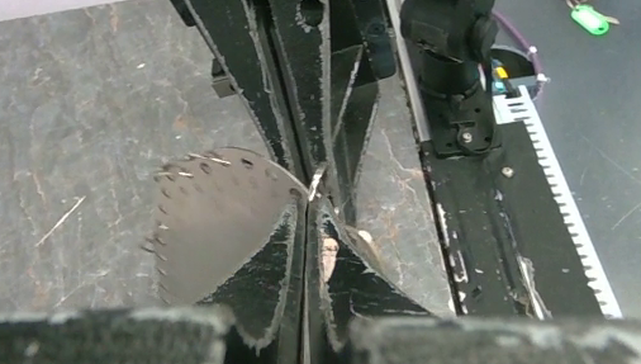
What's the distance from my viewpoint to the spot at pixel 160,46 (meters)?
0.725 meters, roughly.
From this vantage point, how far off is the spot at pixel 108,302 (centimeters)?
About 52.8 centimeters.
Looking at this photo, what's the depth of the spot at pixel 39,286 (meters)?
Close to 0.547 meters.
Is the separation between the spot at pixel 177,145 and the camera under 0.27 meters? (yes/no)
no
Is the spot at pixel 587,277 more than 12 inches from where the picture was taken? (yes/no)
yes
